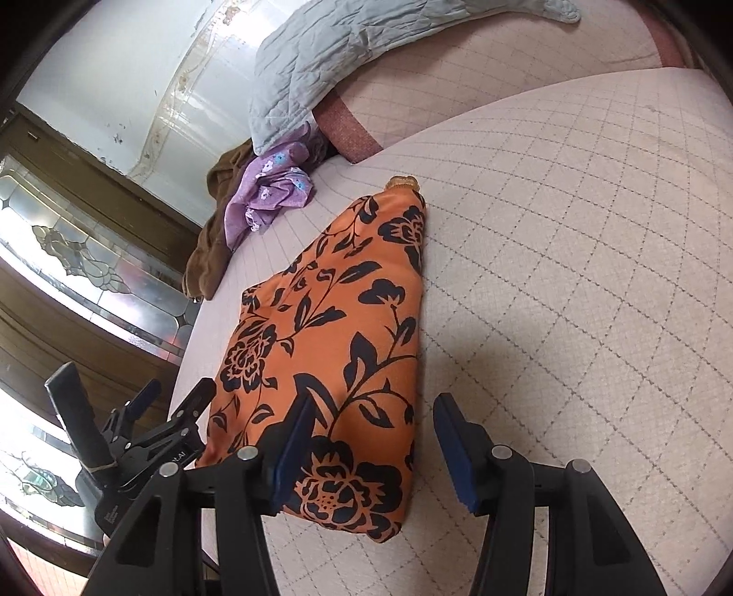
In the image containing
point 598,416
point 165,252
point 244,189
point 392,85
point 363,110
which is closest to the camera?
point 598,416

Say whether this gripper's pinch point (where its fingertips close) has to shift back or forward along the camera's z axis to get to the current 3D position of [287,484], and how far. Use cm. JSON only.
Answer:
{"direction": "back", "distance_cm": 5.3}

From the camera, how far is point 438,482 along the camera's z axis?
15.1cm

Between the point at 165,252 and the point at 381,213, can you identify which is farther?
the point at 165,252

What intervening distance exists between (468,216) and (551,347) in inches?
5.65

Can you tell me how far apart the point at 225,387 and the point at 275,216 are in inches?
16.93

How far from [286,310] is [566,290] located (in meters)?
0.222

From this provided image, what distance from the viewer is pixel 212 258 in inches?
24.43

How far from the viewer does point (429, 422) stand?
0.577 feet

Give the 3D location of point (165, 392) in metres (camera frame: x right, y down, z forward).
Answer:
(-0.774, 0.262, 0.826)

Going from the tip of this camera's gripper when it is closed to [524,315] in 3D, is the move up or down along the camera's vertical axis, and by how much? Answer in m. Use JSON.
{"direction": "up", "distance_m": 0.041}

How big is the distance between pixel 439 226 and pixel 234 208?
1.567 feet

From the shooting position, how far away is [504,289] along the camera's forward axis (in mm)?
183

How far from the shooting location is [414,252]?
214 mm

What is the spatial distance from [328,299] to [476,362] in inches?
4.39

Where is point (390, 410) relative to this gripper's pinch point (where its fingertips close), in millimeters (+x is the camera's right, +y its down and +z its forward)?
(9, 12, 22)

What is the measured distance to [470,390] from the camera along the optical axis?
0.169 meters

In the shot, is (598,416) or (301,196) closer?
(598,416)

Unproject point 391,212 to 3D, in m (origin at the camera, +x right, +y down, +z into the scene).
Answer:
(0.017, -0.095, 0.229)

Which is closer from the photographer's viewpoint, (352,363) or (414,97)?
(352,363)

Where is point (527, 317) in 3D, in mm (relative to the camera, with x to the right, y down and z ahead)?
(101, -3, 164)

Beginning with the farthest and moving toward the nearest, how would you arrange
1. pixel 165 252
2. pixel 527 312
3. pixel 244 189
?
pixel 165 252
pixel 244 189
pixel 527 312

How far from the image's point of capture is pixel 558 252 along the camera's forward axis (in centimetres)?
16.5

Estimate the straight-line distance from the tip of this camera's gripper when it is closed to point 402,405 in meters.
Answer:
0.033

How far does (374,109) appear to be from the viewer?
1.280ft

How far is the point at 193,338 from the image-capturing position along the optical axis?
2.133ft

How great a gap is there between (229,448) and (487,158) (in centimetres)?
39.1
